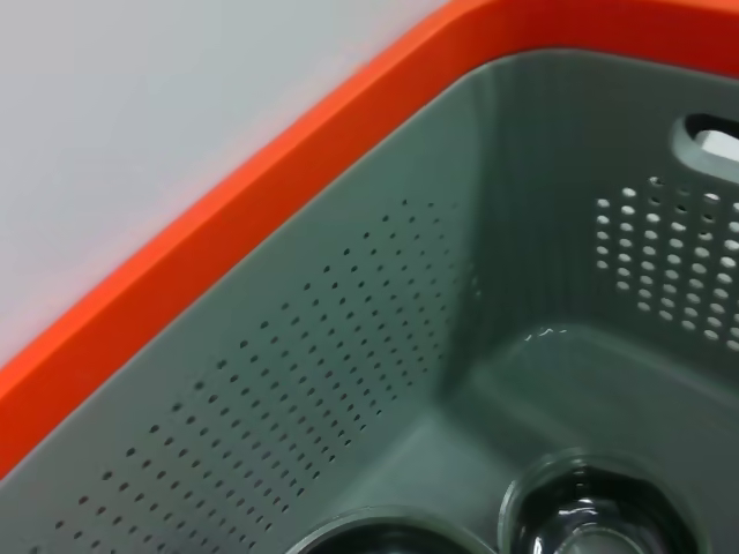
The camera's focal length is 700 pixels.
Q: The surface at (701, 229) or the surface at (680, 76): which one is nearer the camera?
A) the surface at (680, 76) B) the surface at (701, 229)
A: A
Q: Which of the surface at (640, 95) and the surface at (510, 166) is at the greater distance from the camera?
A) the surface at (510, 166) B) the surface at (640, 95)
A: A
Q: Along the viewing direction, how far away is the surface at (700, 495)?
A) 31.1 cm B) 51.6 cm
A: A
